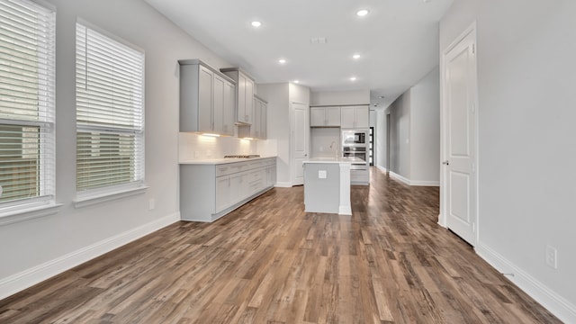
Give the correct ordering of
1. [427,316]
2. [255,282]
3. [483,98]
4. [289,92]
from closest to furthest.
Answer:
[427,316]
[255,282]
[483,98]
[289,92]

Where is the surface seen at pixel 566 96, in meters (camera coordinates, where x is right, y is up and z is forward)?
(1.71, 0.40, 1.66)

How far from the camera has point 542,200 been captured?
1859 mm

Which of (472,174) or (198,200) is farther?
(198,200)

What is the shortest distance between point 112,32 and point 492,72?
3814mm

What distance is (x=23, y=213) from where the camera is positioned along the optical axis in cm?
204

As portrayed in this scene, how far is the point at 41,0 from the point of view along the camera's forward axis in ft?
7.11

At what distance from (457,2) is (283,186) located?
17.7ft

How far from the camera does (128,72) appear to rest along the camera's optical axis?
3.08 meters

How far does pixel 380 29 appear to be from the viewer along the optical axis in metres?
4.11

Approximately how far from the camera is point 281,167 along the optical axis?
7.48 metres

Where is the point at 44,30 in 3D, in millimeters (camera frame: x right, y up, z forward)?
(-2008, 1088, 2221)

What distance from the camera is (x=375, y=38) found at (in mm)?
4449

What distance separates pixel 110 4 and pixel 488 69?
387 centimetres

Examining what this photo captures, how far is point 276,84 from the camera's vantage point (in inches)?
295

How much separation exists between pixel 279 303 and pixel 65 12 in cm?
302

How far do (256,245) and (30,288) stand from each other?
1.88m

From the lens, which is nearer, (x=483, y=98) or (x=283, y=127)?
(x=483, y=98)

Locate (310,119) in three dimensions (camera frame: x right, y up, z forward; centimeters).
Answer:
(71, 132, 831)

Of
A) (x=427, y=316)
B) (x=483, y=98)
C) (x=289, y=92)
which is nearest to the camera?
(x=427, y=316)

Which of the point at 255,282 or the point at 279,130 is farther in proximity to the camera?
the point at 279,130

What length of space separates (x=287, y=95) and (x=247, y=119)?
2.04 metres

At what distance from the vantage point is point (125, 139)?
3090mm
